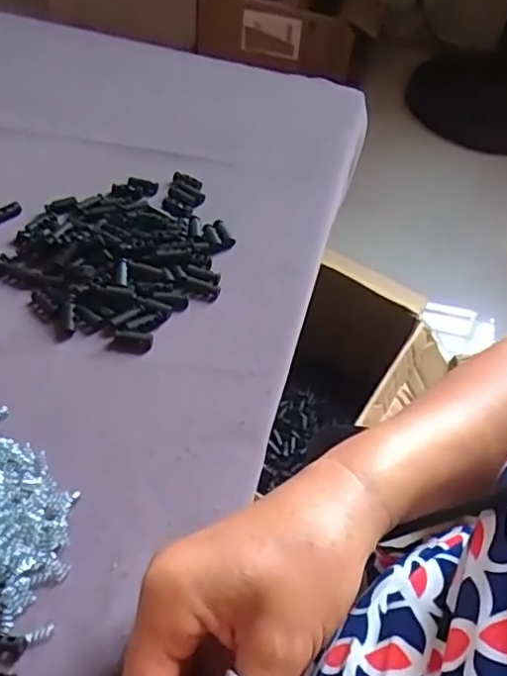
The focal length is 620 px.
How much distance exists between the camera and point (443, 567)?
0.895 feet

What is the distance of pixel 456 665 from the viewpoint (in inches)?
8.04

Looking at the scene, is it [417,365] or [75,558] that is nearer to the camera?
[75,558]

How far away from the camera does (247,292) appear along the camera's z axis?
1.444 feet

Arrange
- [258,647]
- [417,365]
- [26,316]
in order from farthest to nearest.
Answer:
[417,365], [26,316], [258,647]

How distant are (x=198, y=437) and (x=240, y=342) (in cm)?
7.8

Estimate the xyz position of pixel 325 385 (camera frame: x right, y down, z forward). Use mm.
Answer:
(118, 78, 1020)

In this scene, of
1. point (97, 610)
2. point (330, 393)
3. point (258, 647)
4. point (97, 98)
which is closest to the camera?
point (258, 647)

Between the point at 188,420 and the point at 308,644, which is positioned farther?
the point at 188,420

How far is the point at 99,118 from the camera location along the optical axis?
693 millimetres

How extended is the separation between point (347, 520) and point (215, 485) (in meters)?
0.110

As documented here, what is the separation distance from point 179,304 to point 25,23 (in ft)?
1.479

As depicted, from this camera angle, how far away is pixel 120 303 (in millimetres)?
411

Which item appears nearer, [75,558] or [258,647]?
[258,647]

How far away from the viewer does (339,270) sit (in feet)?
2.925

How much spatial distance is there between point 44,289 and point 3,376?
0.233 feet

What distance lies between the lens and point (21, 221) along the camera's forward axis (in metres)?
0.464

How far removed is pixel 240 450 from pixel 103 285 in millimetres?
146

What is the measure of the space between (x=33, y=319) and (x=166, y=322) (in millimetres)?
87

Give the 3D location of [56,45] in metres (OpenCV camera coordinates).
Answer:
(-0.213, -0.317, 0.673)

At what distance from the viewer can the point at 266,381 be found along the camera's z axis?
390 millimetres

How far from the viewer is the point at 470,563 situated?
229 millimetres

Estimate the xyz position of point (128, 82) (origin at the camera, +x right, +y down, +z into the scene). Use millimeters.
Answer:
(-134, -273, 666)
